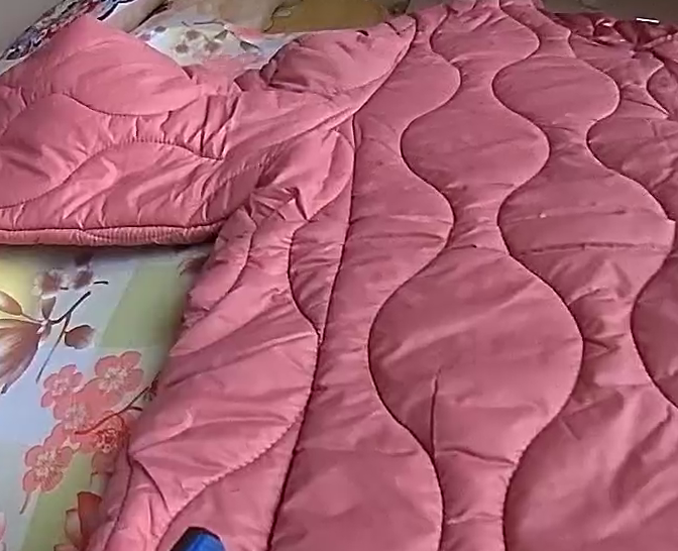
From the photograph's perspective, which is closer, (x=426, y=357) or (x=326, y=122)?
(x=426, y=357)

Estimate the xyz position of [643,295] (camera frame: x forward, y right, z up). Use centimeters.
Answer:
(21.5, 11.4, -0.6)

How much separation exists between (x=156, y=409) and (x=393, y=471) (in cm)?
9.2

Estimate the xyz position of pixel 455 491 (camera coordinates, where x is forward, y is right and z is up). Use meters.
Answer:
(0.173, 0.033, -0.064)

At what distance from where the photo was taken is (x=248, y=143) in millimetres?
333

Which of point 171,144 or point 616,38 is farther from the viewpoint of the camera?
point 616,38

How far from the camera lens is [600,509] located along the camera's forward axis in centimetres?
15.7

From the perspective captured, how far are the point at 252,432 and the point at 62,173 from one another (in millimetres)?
207

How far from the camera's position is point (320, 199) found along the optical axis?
290 millimetres

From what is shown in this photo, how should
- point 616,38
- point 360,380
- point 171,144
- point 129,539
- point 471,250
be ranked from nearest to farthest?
point 129,539
point 360,380
point 471,250
point 171,144
point 616,38

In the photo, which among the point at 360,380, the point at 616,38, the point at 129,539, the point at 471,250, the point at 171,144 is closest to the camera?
the point at 129,539

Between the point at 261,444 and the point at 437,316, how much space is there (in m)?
0.079

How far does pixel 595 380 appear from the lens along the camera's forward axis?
0.627 ft

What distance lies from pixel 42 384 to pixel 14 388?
20 millimetres

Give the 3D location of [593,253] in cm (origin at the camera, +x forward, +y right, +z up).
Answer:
(23.6, 10.2, 1.0)

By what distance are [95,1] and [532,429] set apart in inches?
44.04

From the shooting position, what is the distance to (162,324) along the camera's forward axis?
0.290 meters

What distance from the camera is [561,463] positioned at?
0.563 ft

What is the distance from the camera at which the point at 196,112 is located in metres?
0.348

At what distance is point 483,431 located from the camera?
18.6cm

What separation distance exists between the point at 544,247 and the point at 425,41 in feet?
0.772

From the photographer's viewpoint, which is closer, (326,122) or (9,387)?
(9,387)

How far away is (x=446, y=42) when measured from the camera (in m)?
0.417
